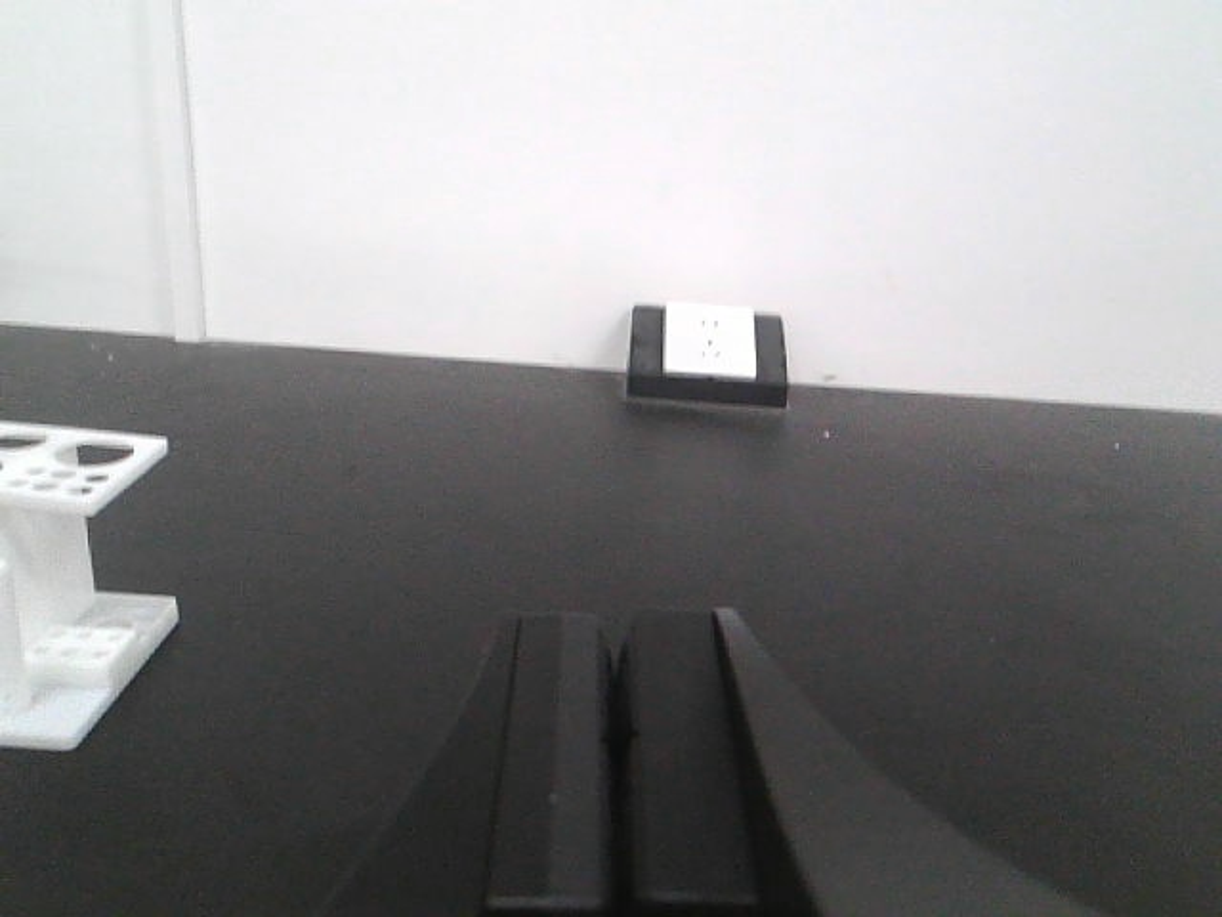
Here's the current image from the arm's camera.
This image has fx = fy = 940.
How wide is the wall socket seen at (707, 339) from the gripper's point of view, in centimeters? No need to be exact. Just the number.
8
